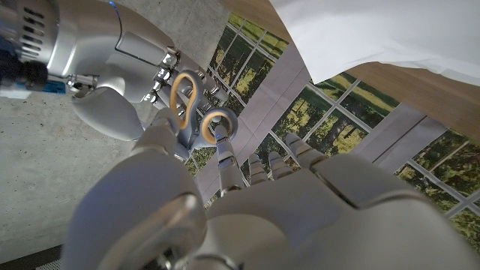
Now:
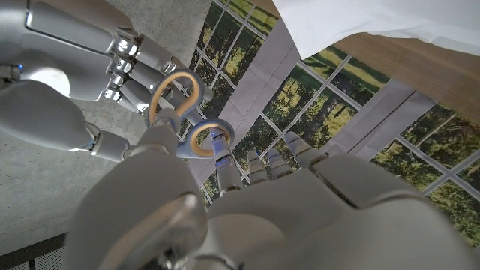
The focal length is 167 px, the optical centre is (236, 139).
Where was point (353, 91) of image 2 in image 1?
[363, 113]
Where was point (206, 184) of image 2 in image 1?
[213, 199]
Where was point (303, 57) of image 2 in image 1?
[316, 82]
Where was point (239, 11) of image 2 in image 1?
[251, 35]
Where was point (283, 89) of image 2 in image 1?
[292, 109]
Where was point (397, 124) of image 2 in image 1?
[409, 148]
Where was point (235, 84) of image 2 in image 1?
[245, 102]
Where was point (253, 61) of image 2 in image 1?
[263, 81]
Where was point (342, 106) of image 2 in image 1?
[352, 127]
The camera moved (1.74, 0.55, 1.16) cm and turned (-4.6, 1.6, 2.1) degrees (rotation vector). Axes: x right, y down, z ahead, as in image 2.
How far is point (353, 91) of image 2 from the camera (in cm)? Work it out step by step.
Match in image 1: (363, 113)
Lens distortion: small
Without the rotation = (363, 113) rotated by (4.6, -1.6, -2.1) degrees = (357, 95)
Disparity in x = 357 - 353 = 4 px, too small to triangulate
Estimated depth ~ 47.0 cm
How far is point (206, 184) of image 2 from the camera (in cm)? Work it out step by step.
Match in image 1: (213, 199)
Lens distortion: small
Without the rotation = (213, 199) rotated by (4.6, -1.6, -2.1) degrees = (211, 185)
Disparity in x = 211 - 206 = 5 px, too small to triangulate
Estimated depth ~ 74.2 cm
